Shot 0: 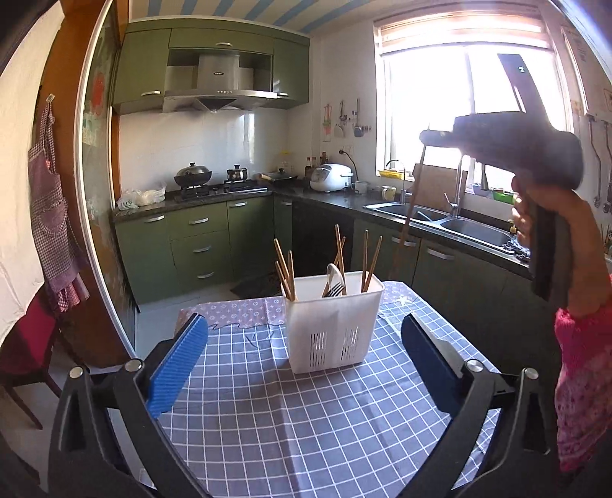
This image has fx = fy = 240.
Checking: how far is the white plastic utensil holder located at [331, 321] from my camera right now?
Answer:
Around 0.323 m.
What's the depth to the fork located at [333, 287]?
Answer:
Around 0.351 m.
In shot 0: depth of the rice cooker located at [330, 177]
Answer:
Around 1.670 m.
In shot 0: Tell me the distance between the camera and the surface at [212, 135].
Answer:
Around 1.916 m.
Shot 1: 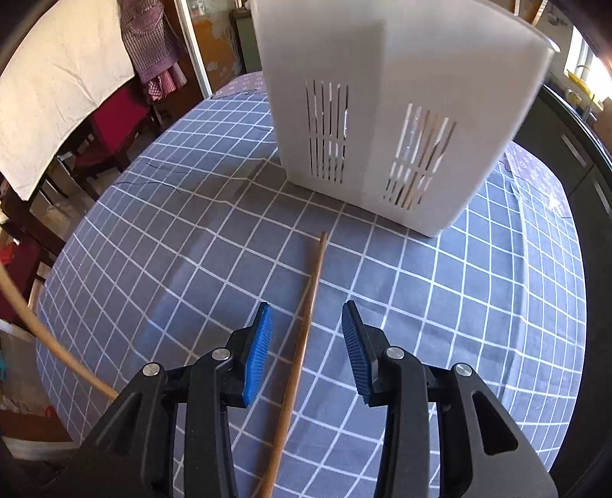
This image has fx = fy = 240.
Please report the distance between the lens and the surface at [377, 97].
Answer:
Around 0.089 m.
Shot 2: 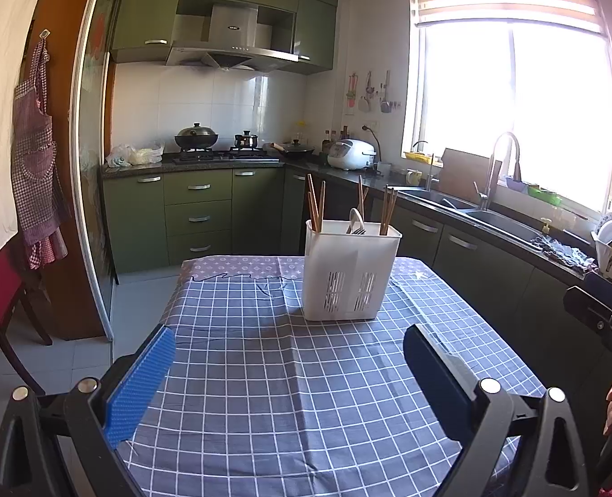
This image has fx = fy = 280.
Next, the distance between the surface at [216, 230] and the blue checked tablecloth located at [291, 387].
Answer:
Around 1.709 m.
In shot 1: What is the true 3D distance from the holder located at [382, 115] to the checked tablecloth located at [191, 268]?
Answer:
Around 0.158 m.
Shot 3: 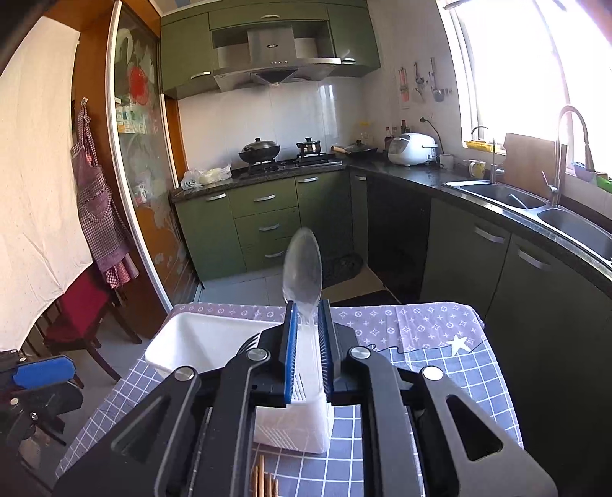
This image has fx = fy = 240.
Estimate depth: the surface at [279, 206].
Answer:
Around 1.645 m.
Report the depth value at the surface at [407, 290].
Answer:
Around 1.197 m.
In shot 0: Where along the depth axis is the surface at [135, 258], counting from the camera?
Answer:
Around 1.391 m.
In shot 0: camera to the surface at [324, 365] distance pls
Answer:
Around 0.362 m.
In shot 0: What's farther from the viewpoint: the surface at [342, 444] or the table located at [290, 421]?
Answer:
The table located at [290, 421].
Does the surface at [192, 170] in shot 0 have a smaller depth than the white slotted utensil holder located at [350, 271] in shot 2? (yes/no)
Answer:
No.
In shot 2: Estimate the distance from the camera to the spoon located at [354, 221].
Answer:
Around 0.440 m.
